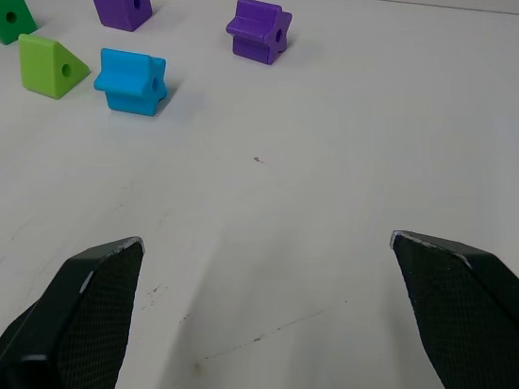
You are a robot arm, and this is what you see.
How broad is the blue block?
Around 3.7 centimeters
